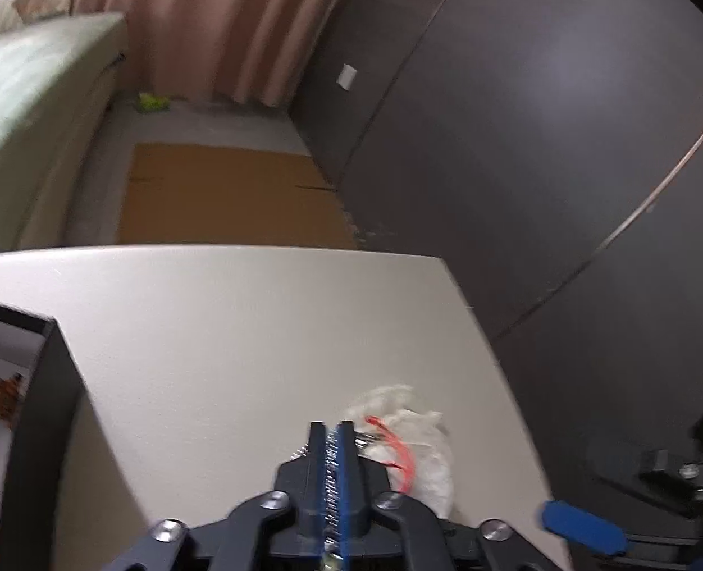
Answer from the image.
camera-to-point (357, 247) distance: 1.031 m
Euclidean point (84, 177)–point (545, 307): 1.204 m
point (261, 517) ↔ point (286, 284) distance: 0.172 m
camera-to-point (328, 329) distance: 0.217 m
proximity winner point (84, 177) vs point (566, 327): point (566, 327)
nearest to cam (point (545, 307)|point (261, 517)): point (261, 517)
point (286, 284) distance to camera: 0.226 m
